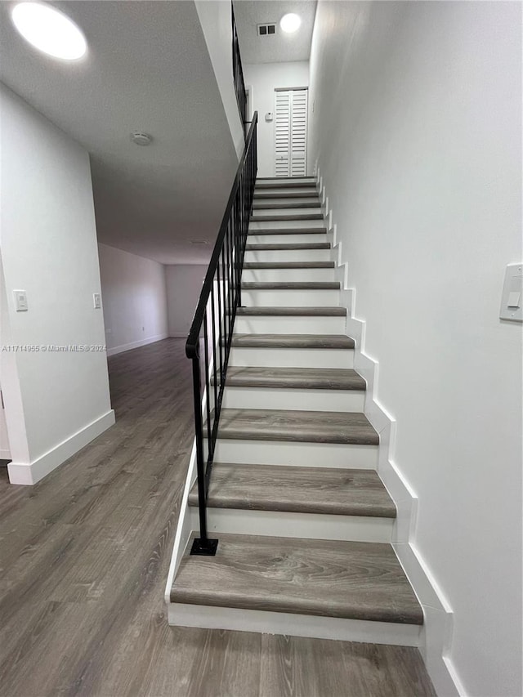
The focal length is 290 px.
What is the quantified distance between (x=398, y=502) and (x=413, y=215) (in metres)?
1.12

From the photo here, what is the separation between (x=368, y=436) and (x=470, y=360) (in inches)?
28.6

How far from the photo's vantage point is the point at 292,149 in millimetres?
4797

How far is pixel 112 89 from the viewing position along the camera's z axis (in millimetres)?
1562

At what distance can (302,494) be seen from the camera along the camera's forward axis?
4.06ft

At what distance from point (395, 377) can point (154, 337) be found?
26.0 ft

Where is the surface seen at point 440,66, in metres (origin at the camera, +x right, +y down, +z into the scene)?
(0.56, -0.88, 0.90)

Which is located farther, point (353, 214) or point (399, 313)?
point (353, 214)

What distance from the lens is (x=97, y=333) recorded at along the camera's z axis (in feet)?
8.27

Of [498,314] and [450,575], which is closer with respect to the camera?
[498,314]

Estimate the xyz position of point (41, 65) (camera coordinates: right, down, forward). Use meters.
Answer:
(-1.08, -1.38, 1.40)

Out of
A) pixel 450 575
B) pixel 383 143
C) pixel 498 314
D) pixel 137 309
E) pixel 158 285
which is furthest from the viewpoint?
pixel 158 285

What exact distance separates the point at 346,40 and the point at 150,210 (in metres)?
2.69

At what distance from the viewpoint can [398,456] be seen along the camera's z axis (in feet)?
3.90

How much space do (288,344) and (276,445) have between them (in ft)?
2.24

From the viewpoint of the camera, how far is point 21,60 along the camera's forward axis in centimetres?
138

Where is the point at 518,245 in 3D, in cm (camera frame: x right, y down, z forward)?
(55, -22, 61)

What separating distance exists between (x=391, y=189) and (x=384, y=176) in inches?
5.1

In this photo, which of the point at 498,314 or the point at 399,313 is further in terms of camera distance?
the point at 399,313

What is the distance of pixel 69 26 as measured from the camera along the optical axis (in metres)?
1.21

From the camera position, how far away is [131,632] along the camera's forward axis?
1.02m

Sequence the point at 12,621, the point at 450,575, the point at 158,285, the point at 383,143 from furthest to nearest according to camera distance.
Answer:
1. the point at 158,285
2. the point at 383,143
3. the point at 12,621
4. the point at 450,575

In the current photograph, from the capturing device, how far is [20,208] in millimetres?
1737
